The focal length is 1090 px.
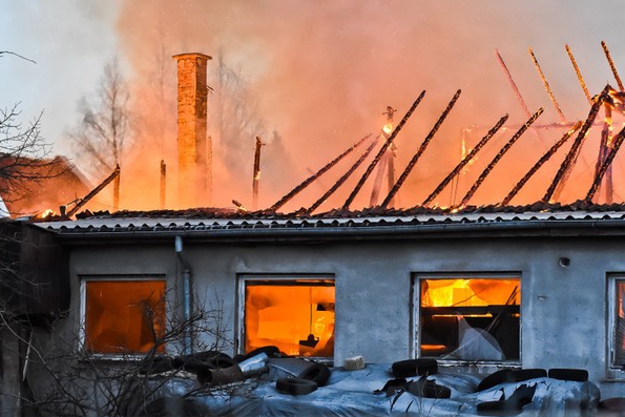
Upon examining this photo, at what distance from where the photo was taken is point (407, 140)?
3505 centimetres

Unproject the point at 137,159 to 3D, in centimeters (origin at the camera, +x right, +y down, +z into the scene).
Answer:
(-626, -176, 3884)

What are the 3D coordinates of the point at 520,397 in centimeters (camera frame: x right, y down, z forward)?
(210, 191, 1107)

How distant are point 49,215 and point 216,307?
150 inches

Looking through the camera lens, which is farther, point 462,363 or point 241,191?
point 241,191

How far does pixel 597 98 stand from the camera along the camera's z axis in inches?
769

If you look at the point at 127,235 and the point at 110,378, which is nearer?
the point at 110,378

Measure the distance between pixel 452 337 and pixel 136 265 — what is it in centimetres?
426

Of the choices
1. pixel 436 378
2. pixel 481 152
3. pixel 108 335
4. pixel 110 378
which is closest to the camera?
pixel 110 378

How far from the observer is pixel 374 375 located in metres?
12.3

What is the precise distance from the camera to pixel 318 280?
538 inches

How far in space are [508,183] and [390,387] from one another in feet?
77.5

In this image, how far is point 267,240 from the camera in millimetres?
13645

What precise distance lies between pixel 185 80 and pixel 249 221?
12000 millimetres

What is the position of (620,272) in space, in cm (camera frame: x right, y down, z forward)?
(348, 72, 1239)

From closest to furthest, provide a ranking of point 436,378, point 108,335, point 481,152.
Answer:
point 436,378 < point 108,335 < point 481,152

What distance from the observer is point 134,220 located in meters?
15.5

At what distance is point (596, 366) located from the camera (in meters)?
12.3

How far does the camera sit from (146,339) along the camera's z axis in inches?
572

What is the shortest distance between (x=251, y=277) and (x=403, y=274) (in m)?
2.05

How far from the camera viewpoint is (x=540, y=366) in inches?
490

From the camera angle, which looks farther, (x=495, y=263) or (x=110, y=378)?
(x=495, y=263)

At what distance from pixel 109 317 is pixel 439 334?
455 centimetres
